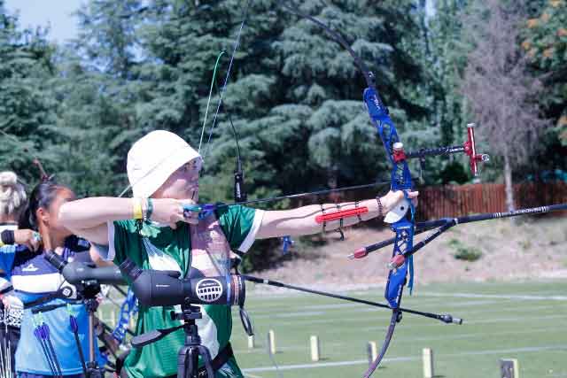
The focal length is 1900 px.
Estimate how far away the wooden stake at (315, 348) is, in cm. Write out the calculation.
Edge pixels: (313, 335), (315, 361)
Actual size ~ 33.1 cm
Size in pixels = sqrt((315 - 313)**2 + (361 - 335)**2) = 26 px
Depth = focal length * actual size / size in pixels = 1900 * 33.1 / 26 = 2418.8 cm
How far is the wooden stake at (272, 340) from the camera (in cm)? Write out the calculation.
Edge pixels: (271, 329), (272, 354)
Actual size ~ 34.0 cm
Size in pixels = sqrt((272 - 271)**2 + (354 - 329)**2) = 25 px
Depth = focal length * actual size / size in pixels = 1900 * 34.0 / 25 = 2584.0 cm
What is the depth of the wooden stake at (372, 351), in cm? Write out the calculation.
Edge pixels: (370, 341), (373, 363)
Actual size ~ 21.8 cm
Size in pixels = sqrt((373 - 370)**2 + (363 - 341)**2) = 22 px
Depth = focal length * actual size / size in pixels = 1900 * 21.8 / 22 = 1882.7 cm
